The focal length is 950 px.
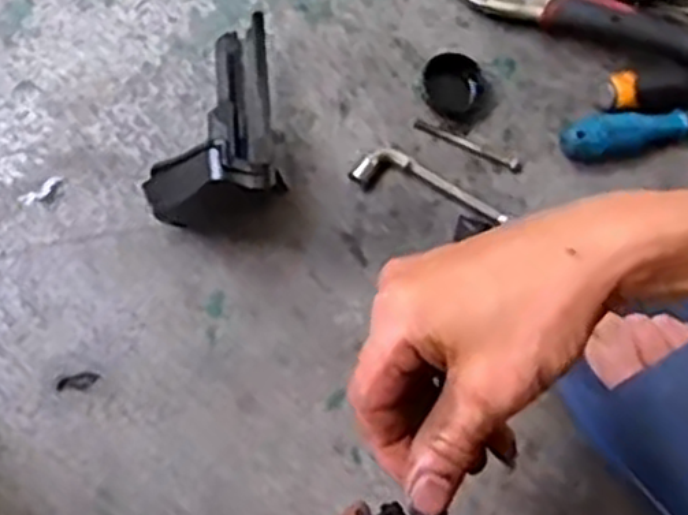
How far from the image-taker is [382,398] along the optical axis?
394mm

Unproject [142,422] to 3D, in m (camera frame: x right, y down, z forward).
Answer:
(-0.121, 0.097, 0.592)

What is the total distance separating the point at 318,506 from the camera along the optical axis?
0.59m

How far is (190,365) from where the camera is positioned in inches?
23.83

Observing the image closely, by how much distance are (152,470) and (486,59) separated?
360mm

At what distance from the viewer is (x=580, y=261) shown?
1.242 ft

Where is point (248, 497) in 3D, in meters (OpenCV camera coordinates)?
(-0.056, 0.139, 0.588)

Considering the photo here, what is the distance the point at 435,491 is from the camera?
15.36 inches

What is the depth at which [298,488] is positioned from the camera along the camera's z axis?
1.946 ft

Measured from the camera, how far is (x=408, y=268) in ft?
1.30

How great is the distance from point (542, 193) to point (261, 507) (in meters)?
0.28

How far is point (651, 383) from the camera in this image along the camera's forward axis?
0.58 meters

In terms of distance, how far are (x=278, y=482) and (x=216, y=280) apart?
129 millimetres

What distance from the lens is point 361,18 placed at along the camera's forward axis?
0.68 metres

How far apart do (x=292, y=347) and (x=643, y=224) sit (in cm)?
28.3

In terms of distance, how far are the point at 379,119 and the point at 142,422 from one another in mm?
253

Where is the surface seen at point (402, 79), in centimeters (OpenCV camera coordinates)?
(4.2, -12.8, 67.3)

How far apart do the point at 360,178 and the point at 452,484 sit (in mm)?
288
